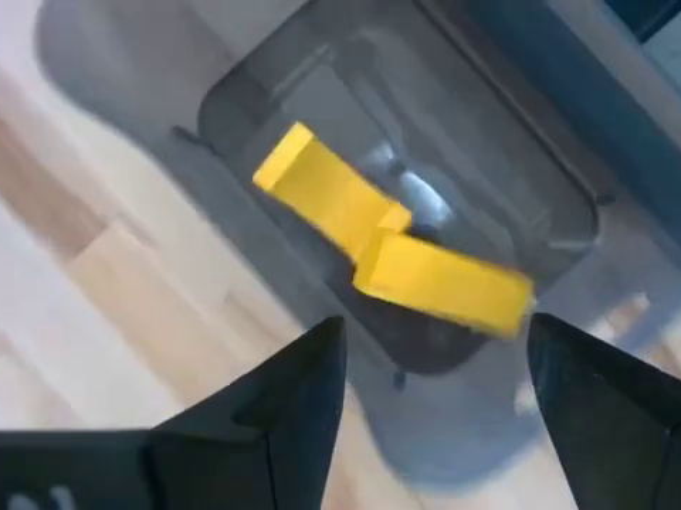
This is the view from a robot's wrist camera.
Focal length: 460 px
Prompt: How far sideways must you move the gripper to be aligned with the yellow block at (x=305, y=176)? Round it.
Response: left 5 centimeters

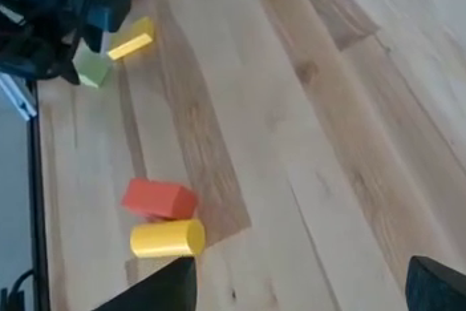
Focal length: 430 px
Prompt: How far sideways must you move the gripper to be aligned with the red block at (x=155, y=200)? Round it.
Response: left 11 centimeters

